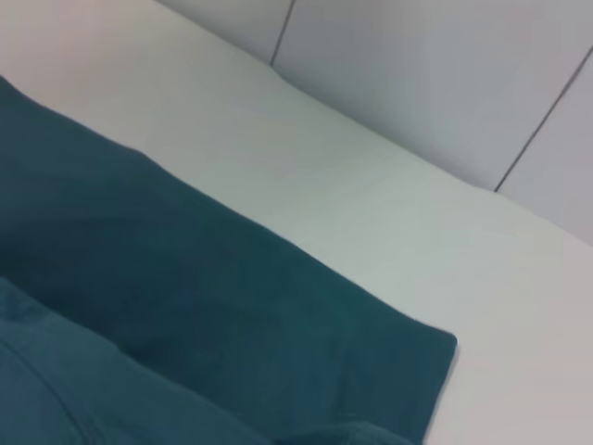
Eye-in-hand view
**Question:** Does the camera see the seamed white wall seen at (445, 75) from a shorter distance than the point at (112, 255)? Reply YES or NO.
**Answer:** NO

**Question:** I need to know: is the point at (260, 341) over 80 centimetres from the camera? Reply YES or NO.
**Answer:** NO

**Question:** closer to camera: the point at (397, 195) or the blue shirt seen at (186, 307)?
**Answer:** the blue shirt seen at (186, 307)

